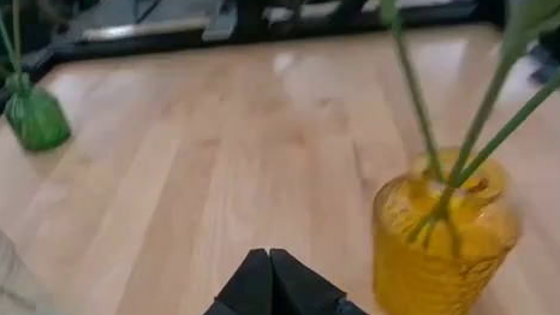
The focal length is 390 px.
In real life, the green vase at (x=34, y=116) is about 9.4 centimetres long.
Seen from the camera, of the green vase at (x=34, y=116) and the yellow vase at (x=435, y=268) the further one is the green vase.
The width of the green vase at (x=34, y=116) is 6.2 centimetres.
